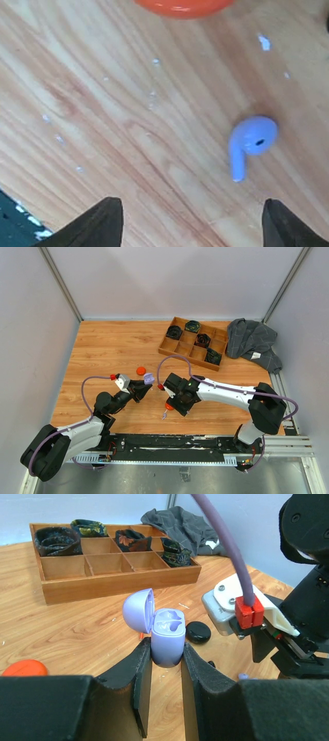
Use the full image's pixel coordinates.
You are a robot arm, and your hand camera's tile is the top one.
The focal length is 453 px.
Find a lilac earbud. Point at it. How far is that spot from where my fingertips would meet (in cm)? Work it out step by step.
Where the fingertips would meet: at (191, 212), depth ≈ 14.9 cm
Lilac earbud: at (249, 142), depth ≈ 17.8 cm
Ahead = object depth - fingertip depth = 17.8 - 14.9 = 2.9 cm
Right of the fingertips ≈ 2.2 cm
Down from the fingertips ≈ -2.4 cm
Distance = √(ahead² + right² + down²) = √(2.9² + 2.2² + (-2.4)²) = 4.4 cm
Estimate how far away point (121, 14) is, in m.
0.158
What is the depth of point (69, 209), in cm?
21.4
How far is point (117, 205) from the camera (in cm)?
14.3
